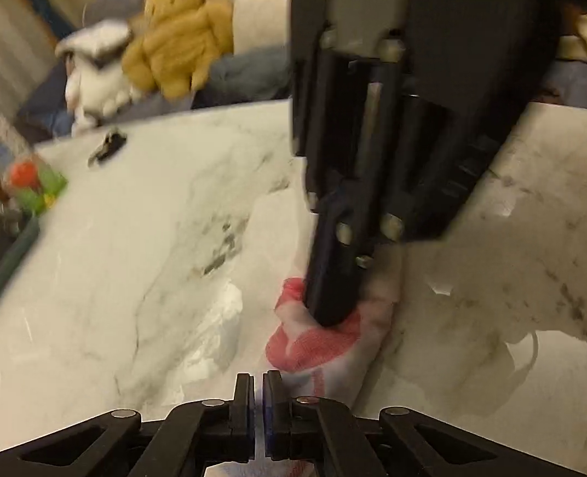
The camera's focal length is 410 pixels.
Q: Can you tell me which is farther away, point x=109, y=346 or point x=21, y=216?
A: point x=21, y=216
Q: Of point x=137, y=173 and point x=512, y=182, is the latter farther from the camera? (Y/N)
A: N
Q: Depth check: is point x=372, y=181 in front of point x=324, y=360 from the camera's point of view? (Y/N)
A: Y
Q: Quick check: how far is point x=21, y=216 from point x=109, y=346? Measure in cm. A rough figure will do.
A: 29 cm
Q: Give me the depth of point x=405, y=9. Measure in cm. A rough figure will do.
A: 9 cm
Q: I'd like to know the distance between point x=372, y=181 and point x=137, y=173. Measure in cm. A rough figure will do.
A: 31 cm
